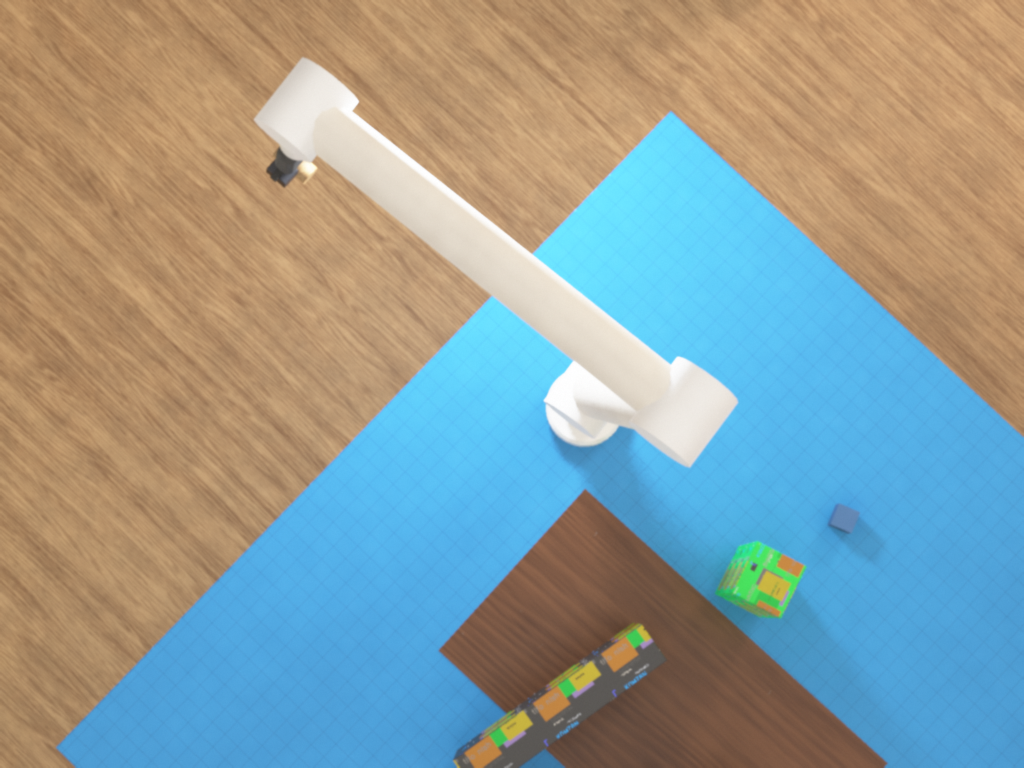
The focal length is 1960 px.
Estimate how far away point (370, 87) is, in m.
3.50
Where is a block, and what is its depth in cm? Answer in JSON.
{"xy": [843, 518], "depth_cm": 260.2}
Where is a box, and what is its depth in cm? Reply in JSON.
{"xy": [760, 580], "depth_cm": 241.6}
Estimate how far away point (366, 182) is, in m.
2.12
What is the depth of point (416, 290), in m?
3.46
